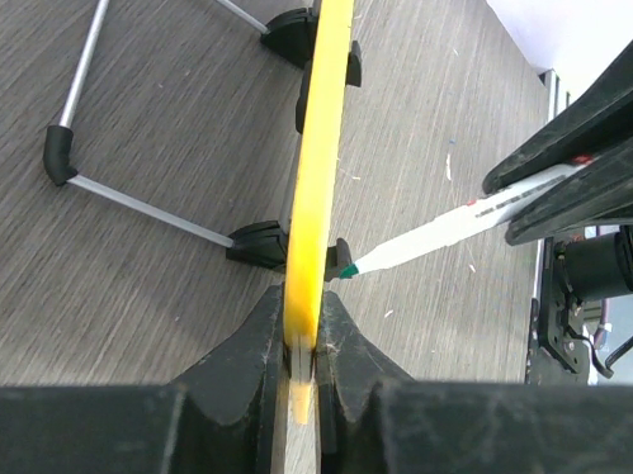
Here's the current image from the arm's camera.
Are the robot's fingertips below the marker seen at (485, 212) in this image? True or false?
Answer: true
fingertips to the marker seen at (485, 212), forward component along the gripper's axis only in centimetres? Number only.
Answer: 3
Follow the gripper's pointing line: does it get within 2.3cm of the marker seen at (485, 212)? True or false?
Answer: false
